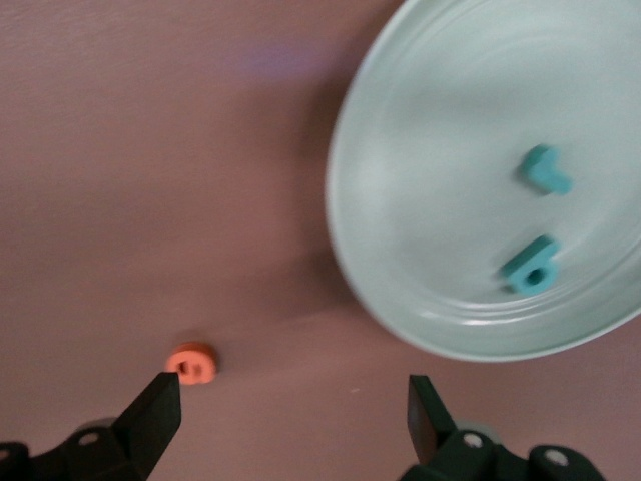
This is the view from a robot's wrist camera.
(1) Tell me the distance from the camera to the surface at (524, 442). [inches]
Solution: 11.1 inches
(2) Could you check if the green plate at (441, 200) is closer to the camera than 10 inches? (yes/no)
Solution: Yes
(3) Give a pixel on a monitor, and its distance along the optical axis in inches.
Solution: Not visible
